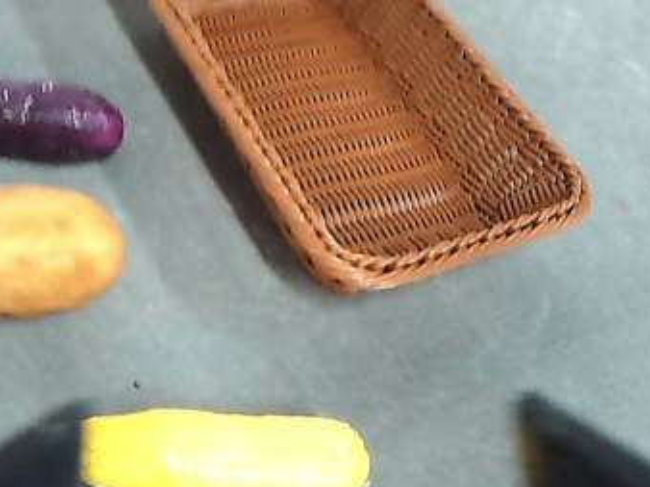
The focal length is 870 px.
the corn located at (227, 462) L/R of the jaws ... Left.
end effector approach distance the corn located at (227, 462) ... 19.8 cm.
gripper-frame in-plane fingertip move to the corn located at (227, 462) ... Left 3.2 cm / down 14.2 cm.
